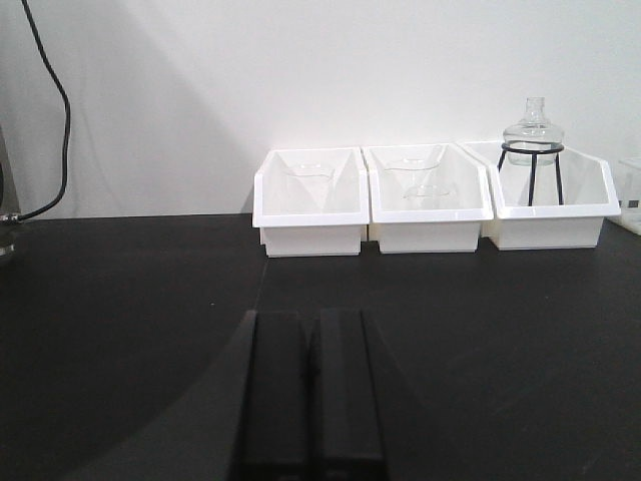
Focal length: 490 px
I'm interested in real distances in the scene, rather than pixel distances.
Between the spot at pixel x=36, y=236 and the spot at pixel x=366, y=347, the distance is 33 inches.
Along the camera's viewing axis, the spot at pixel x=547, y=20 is 30 inches out.
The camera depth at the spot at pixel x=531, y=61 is 31 inches.
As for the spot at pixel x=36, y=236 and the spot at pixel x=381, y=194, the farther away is the spot at pixel x=36, y=236.
